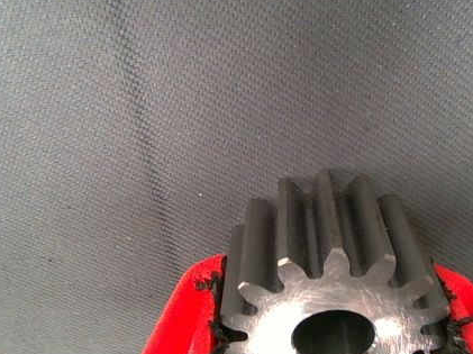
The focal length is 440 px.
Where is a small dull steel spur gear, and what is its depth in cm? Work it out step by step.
Pixel: (335, 305)
Edge pixels: (237, 334), (417, 244)
Apparent size = sqrt((417 - 237)**2 + (334 - 244)**2) = 201 px
Actual size ~ 3.7 cm
Distance from the camera = focal length * actual size / apparent size = 440 * 3.7 / 201 = 8.1 cm
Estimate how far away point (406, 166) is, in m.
0.092
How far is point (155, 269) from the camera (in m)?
0.104
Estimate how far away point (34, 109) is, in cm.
8.1
